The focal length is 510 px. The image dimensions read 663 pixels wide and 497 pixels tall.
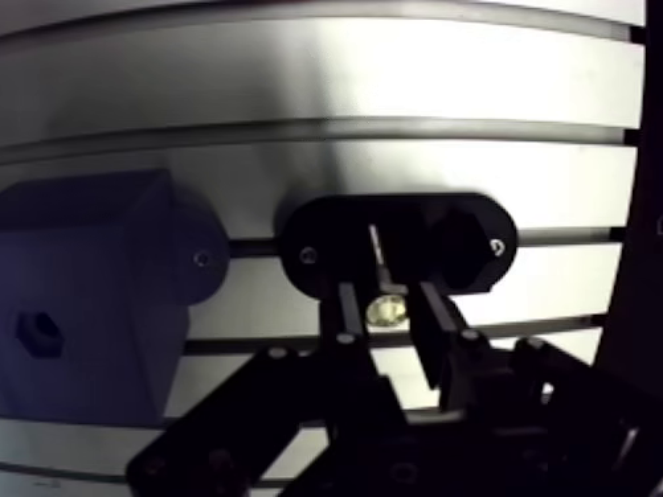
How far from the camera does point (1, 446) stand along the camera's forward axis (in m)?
0.252

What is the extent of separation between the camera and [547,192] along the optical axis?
0.712 feet

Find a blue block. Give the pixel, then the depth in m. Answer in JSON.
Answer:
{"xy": [56, 311], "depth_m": 0.144}

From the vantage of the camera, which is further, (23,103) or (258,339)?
(258,339)

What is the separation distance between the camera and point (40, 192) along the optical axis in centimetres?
17.5

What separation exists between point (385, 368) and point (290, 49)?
0.509 feet

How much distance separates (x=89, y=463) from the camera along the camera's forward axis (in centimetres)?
26.0

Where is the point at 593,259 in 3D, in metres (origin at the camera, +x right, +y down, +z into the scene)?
(0.133, 0.005, 0.233)

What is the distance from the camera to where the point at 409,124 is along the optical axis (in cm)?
20.8

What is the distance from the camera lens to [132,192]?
0.167 metres

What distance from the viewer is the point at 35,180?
193mm

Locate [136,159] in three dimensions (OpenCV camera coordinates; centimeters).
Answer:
(-8.0, -3.7, 19.7)

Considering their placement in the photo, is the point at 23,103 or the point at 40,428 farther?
the point at 40,428

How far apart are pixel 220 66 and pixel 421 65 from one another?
3.13 inches

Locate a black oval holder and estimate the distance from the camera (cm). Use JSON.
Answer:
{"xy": [454, 245], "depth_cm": 19.6}

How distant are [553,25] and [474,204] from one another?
0.090 m

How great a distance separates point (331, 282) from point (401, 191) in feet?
0.158

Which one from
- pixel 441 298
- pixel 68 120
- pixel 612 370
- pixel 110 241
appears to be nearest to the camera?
pixel 110 241

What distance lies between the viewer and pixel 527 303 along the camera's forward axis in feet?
0.784
